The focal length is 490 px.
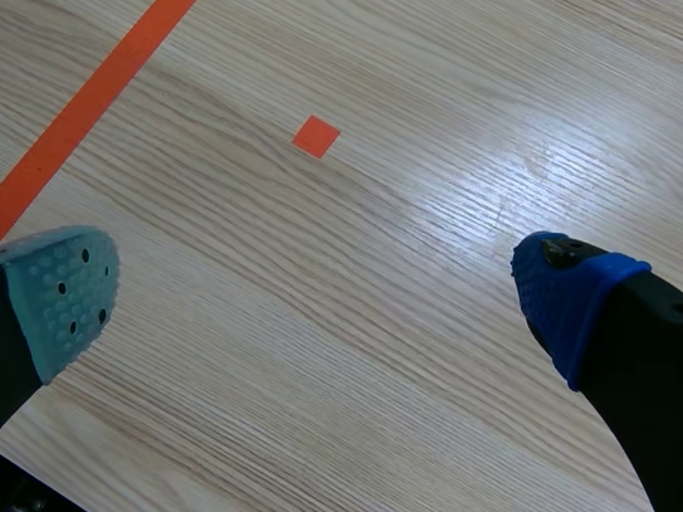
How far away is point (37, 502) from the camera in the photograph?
396 millimetres

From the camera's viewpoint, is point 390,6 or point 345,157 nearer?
point 345,157

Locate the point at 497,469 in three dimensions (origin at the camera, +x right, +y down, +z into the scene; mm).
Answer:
(75, 103, 236)

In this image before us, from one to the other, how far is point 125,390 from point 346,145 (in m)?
0.168

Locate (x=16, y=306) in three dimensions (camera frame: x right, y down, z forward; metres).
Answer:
(-0.053, 0.008, 0.082)

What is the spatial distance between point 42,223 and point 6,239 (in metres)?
0.019

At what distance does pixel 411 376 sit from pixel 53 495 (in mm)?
172

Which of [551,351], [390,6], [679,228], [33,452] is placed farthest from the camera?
[390,6]

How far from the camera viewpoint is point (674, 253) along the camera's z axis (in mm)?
262

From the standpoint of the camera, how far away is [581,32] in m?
0.291

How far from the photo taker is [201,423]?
239mm

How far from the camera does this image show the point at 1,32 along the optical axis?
0.931 feet

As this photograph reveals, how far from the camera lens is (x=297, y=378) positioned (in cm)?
24.4

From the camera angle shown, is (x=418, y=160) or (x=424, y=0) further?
(x=424, y=0)

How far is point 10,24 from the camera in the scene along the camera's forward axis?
0.285 metres

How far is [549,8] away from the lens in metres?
0.295

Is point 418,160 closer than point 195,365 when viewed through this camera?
No

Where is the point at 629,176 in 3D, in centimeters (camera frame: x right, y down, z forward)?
(16.4, -4.5, 27.0)

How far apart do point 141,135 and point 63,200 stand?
0.053 meters

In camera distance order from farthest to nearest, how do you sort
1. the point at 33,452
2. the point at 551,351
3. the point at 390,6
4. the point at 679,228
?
the point at 390,6
the point at 679,228
the point at 33,452
the point at 551,351

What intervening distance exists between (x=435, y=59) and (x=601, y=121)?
10.4cm

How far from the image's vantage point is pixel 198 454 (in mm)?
235

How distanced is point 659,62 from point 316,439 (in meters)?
0.297
